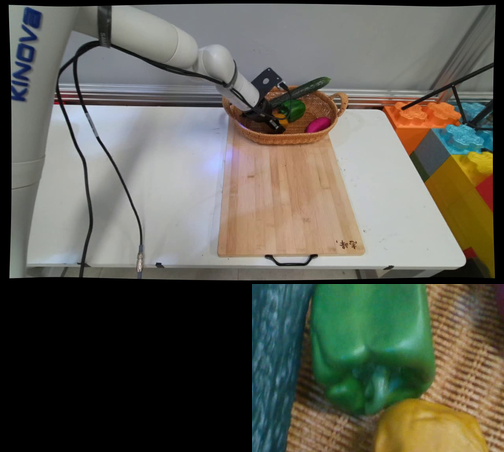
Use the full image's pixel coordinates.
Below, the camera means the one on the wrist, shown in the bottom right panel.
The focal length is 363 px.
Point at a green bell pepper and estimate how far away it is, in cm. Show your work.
Pixel: (370, 334)
Edge pixels: (311, 343), (431, 335)
Span in the image = √((431 − 311)² + (343 − 335)²) = 120 px
Real span ≈ 6.0 cm
Distance = focal length × real span ÷ span in the image = 363 × 6.0 ÷ 120 = 18.1 cm
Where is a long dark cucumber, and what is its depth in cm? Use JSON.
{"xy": [259, 418], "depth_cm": 17.9}
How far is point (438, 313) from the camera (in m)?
0.241
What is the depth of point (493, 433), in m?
0.217
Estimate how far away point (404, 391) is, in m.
0.205
